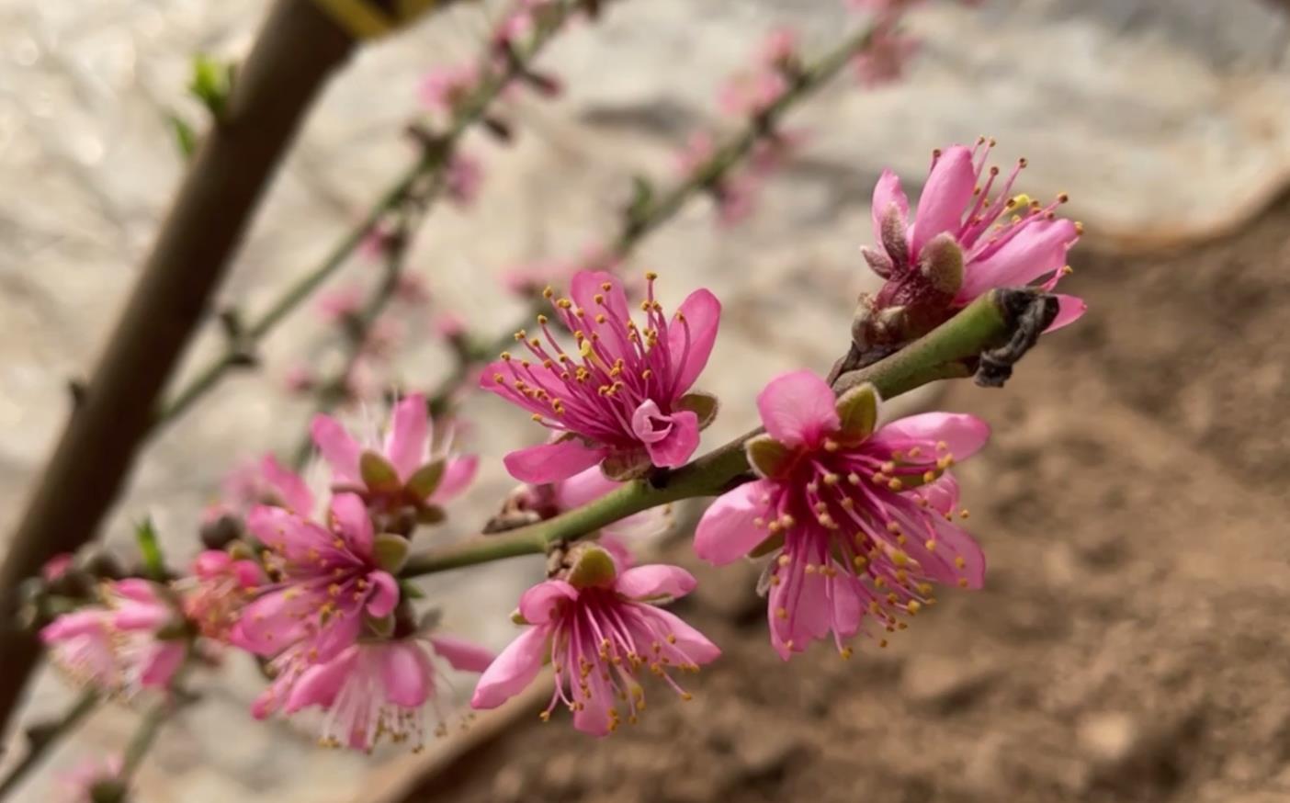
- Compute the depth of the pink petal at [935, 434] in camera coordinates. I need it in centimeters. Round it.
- 17 centimeters
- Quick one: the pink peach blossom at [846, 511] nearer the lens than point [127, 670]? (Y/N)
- Y
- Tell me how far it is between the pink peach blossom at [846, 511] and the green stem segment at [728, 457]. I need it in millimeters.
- 17 millimeters
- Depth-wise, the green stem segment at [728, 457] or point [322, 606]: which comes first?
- the green stem segment at [728, 457]
